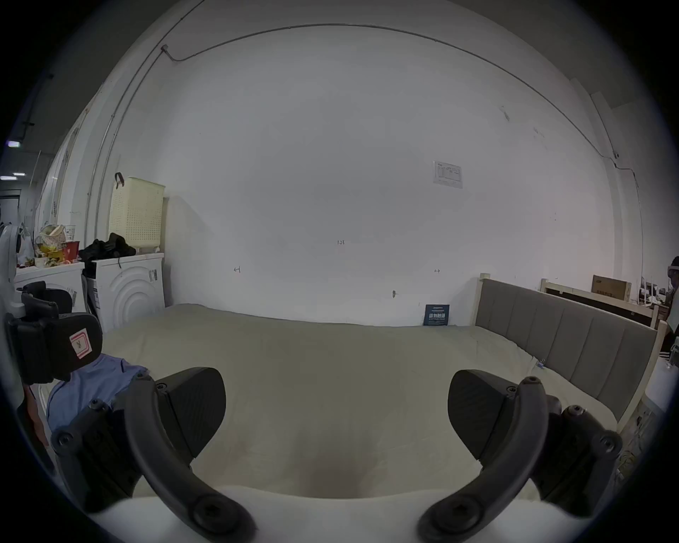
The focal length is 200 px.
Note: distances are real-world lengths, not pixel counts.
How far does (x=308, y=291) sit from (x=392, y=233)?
598 mm

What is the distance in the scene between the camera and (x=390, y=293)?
116.8 centimetres

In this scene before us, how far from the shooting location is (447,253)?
1138 millimetres

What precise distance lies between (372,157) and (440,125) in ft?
1.933

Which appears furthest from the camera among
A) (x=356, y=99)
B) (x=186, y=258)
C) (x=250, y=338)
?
(x=186, y=258)

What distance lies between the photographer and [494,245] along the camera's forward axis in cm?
112.0

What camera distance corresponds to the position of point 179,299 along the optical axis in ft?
3.894

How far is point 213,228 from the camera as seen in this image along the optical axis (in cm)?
113.3

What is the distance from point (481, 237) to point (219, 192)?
1.770 meters

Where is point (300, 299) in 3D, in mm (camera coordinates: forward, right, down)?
(1173, -233, 167)

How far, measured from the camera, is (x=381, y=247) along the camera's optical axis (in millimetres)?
1141

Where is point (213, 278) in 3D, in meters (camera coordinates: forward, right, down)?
(1.167, -0.838, 0.045)

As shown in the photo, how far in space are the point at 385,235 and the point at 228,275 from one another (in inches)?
39.54

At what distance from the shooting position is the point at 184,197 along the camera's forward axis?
1108 millimetres

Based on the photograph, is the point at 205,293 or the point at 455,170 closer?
the point at 455,170

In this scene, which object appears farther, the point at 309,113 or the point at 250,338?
the point at 309,113

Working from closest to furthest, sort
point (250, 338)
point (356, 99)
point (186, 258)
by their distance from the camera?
point (250, 338), point (356, 99), point (186, 258)

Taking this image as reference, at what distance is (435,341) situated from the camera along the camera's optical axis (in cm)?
88.2

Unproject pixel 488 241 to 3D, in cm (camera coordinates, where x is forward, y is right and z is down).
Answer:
(111.9, 101.1, -20.7)

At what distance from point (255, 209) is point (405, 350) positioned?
112.0 centimetres

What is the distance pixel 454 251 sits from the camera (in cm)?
113.5

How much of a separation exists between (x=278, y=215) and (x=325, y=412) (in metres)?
1.030
